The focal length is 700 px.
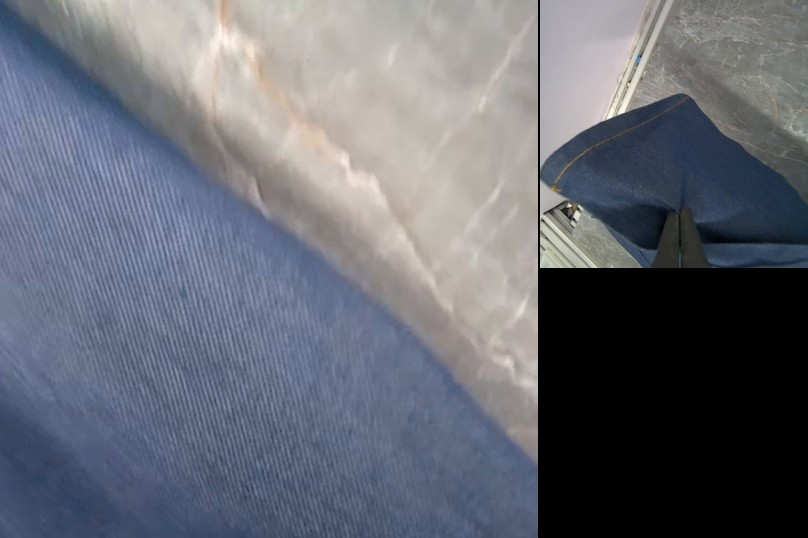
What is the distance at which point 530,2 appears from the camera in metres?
0.18

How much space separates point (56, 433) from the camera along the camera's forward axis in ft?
0.45

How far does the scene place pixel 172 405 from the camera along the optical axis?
14.4 centimetres

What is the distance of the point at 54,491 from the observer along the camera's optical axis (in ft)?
0.44

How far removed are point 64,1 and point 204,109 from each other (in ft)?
0.12

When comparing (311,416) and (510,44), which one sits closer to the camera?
(311,416)

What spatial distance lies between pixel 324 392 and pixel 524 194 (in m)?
0.06

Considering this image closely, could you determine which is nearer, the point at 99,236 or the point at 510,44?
the point at 99,236

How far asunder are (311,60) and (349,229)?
36 mm

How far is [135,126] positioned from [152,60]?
1.5 cm

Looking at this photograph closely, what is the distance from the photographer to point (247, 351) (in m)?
0.15

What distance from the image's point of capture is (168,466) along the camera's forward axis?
5.57 inches

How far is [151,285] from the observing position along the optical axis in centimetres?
14.6

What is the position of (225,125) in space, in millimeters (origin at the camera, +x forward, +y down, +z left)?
(158, -28, 11)

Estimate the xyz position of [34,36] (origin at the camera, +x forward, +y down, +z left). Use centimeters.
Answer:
(15.1, -4.7, 5.2)

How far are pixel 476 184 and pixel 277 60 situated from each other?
1.99 inches

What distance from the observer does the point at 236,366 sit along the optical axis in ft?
0.49

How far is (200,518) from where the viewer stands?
142mm

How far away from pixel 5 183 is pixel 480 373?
0.357 feet

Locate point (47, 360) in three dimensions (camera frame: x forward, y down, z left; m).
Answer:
(0.138, 0.018, 0.046)
